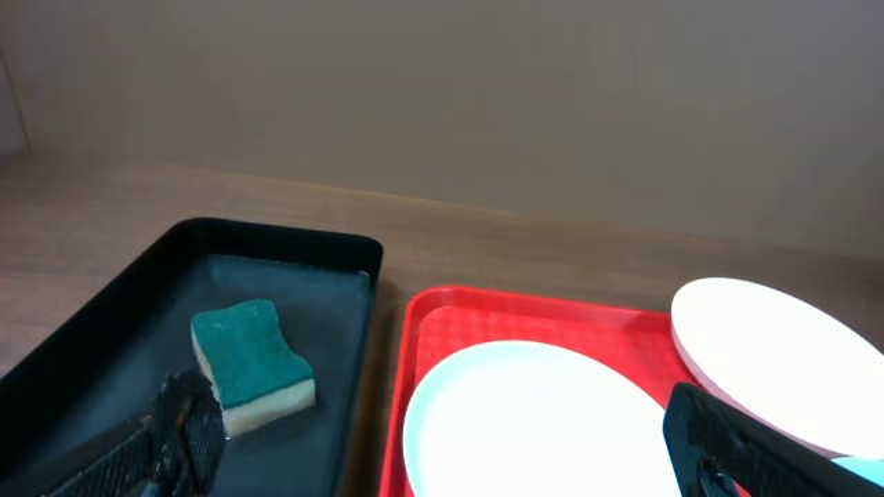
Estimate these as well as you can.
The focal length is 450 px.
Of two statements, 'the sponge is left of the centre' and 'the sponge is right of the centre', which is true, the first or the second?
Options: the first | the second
the first

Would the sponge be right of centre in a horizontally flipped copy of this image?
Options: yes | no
yes

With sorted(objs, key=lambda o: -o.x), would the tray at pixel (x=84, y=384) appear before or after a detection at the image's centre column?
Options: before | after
after

